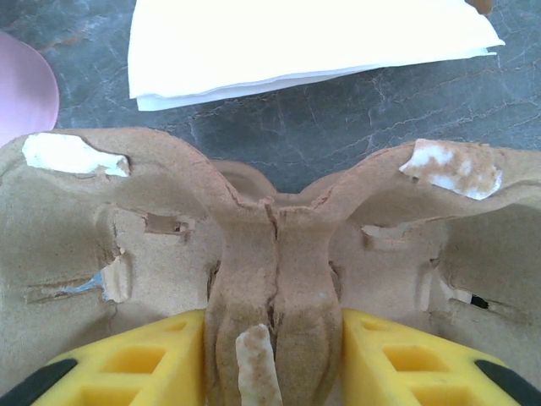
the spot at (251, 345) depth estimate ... 7.4 cm
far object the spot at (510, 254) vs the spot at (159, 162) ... The spot at (510, 254)
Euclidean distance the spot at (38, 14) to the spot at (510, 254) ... 35.4 cm
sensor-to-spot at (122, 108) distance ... 26.1 cm
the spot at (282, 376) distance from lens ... 7.7 cm
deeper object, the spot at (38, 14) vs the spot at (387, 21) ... The spot at (38, 14)
